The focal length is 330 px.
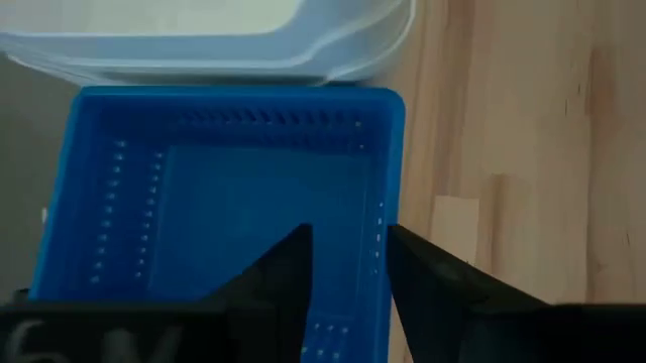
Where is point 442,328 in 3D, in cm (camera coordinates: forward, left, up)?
(6.9, -2.5, -3.0)

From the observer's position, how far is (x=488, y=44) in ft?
1.096

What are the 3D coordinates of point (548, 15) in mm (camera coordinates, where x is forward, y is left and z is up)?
(328, -227, 172)

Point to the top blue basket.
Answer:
(222, 192)

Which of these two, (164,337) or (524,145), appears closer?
(164,337)

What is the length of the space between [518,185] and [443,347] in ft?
0.951

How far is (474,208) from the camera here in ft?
1.026

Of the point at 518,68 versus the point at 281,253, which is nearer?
the point at 281,253

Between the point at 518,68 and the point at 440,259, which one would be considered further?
the point at 518,68

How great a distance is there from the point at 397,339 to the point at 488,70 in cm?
28.2

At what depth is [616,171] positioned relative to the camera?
0.296 metres

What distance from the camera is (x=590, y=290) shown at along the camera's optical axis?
286mm

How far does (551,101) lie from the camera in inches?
12.40

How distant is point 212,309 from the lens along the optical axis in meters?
0.035

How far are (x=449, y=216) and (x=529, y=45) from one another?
0.629 ft

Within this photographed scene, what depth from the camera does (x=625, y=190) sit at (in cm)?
29.3

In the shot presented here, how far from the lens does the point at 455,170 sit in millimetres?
321

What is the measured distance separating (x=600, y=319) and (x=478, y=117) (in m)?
0.325
